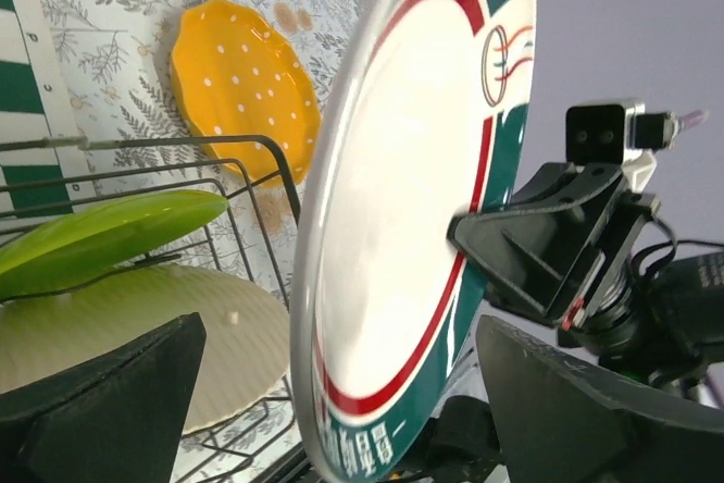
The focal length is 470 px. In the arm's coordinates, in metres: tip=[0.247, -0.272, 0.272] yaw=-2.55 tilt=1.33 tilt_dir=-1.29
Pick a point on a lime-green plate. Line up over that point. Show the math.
Lime-green plate: at (125, 222)
Spot straight below the gripper: (336, 324)
Offset right in the image ≈ -0.020 m
Offset up in the image ≈ 0.057 m
Image right, in the arm's axes = (cos(yaw), sin(yaw)) = (cos(-2.55), sin(-2.55)) = (-0.830, -0.558)
Image up, in the arm's axes = (-sin(yaw), cos(yaw)) = (0.558, -0.830)
Move = offset right × image right + offset up × image up = -0.020 × (-0.830, -0.558) + 0.057 × (0.558, -0.830) = (0.048, -0.036) m
Target = tip + move = (0.247, -0.272) + (0.048, -0.036) = (0.295, -0.308) m
Length of the move = √(0.048² + (-0.036)²) = 0.060 m
Lined up to begin with (within 0.02 m)? 0.060 ≥ 0.02, so no
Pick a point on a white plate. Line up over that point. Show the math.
White plate: at (416, 158)
Spot straight below the gripper: (336, 324)
Offset right in the image ≈ 0.032 m
Offset up in the image ≈ 0.069 m
Image right, in the arm's axes = (cos(yaw), sin(yaw)) = (cos(-2.55), sin(-2.55)) = (-0.830, -0.558)
Image up, in the arm's axes = (-sin(yaw), cos(yaw)) = (0.558, -0.830)
Move = offset right × image right + offset up × image up = 0.032 × (-0.830, -0.558) + 0.069 × (0.558, -0.830) = (0.012, -0.075) m
Target = tip + move = (0.247, -0.272) + (0.012, -0.075) = (0.259, -0.347) m
Length of the move = √(0.012² + (-0.075)²) = 0.076 m
Lined up to begin with (within 0.02 m)? 0.076 ≥ 0.02, so no
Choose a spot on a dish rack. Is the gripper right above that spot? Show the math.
Dish rack: at (227, 446)
Spot straight below the gripper: (336, 324)
Offset right in the image ≈ 0.169 m (as if seen from straight overhead; perspective puts the point's pixel left of the landing spot)
Offset up in the image ≈ -0.056 m
Image right, in the arm's axes = (cos(yaw), sin(yaw)) = (cos(-2.55), sin(-2.55)) = (-0.830, -0.558)
Image up, in the arm's axes = (-sin(yaw), cos(yaw)) = (0.558, -0.830)
Move = offset right × image right + offset up × image up = 0.169 × (-0.830, -0.558) + (-0.056) × (0.558, -0.830) = (-0.172, -0.048) m
Target = tip + move = (0.247, -0.272) + (-0.172, -0.048) = (0.075, -0.320) m
Length of the move = √((-0.172)² + (-0.048)²) = 0.179 m
Lined up (within 0.02 m)? 0.179 ≥ 0.02, so no
